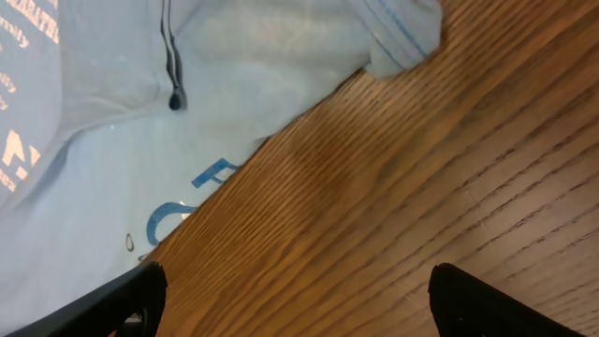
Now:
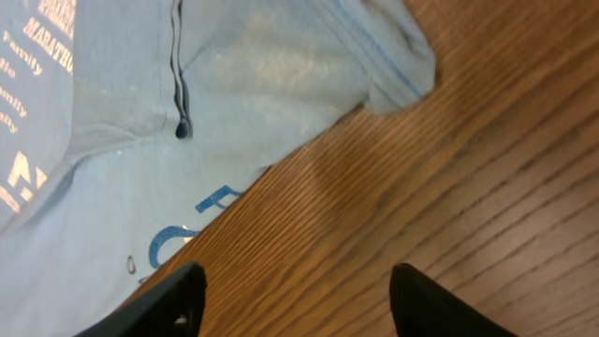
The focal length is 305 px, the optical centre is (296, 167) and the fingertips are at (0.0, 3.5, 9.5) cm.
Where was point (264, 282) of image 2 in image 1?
[264, 257]
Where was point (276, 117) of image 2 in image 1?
[272, 85]
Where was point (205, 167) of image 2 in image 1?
[200, 139]
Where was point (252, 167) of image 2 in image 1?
[249, 138]
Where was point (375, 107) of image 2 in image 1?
[377, 69]
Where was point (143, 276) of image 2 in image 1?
[142, 253]
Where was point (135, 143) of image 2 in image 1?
[127, 116]
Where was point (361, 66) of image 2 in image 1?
[362, 22]
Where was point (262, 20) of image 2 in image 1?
out of view
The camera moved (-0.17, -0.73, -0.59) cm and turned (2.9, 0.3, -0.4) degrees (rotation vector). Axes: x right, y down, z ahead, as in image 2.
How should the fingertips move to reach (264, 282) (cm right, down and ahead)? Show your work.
Match in image 1: (264, 257)
Lens distortion: small
With the camera's turn undone = (264, 257) rotated by (-2.9, -0.3, 0.4) degrees = (261, 274)
Disparity in y = 274 − 282 = -8 px, too small to triangulate
Depth ≈ 19.8 cm
Right of the camera = (x − centre x) × depth / focal length = (264 − 296) × 19.8 / 305 = -2.1 cm
Down from the camera = (y − centre y) × depth / focal length = (282 − 167) × 19.8 / 305 = 7.5 cm
Offset = (right, down, depth) − fingertips = (-2.1, 7.5, 19.8) − (0.0, 3.5, 9.5) = (-2.1, 4.0, 10.3) cm
Between the fingers? no
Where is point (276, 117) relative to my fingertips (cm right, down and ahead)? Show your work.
Match in image 1: (272, 85)
Lens distortion: small
With the camera's turn undone = (272, 85) rotated by (-2.9, -0.3, 0.4) degrees = (271, 101)
Disparity in y = 101 − 117 = -16 px
Pixels from centre = 101 − 167 = -66 px
Depth = (focal length × move down − pixels from centre × move ahead) / disparity = (305 × (-0.73) − (-66) × (-0.59)) / (-16) = (-222.65 − 38.94) / (-16) = -261.59 / (-16) = 16.3 cm
Right of the camera = (x − centre x) × depth / focal length = (276 − 296) × 16.3 / 305 = -1.1 cm
Down from the camera = (y − centre y) × depth / focal length = (117 − 167) × 16.3 / 305 = -2.7 cm
Offset = (right, down, depth) − fingertips = (-1.1, -2.7, 16.3) − (0.0, 3.5, 9.5) = (-1.1, -6.2, 6.8) cm
Between the fingers? no
